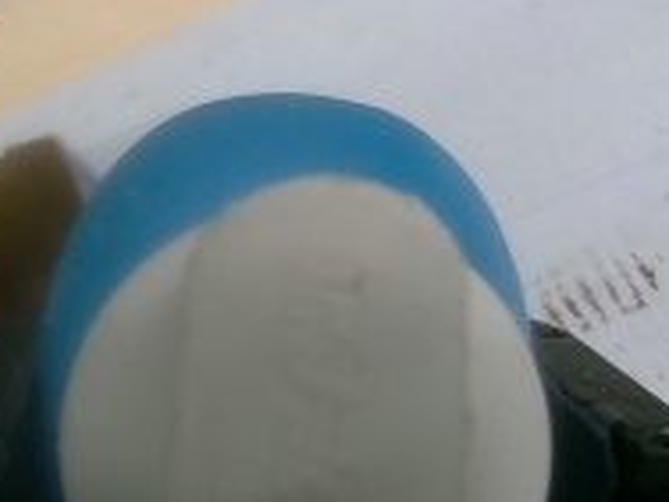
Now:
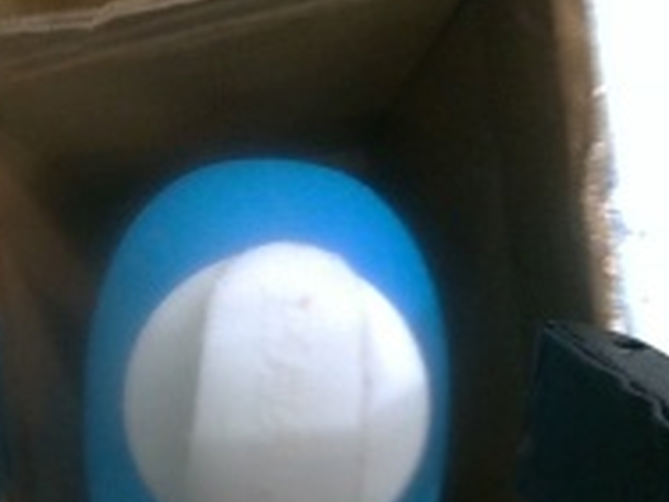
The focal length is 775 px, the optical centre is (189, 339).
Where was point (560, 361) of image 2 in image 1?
on the gripper
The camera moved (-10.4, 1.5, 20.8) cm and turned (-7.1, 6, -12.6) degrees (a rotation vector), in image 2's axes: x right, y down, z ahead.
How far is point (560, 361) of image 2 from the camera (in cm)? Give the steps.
In image 1: it moves with the camera, so can't triangulate
Estimated depth ~ 8.8 cm
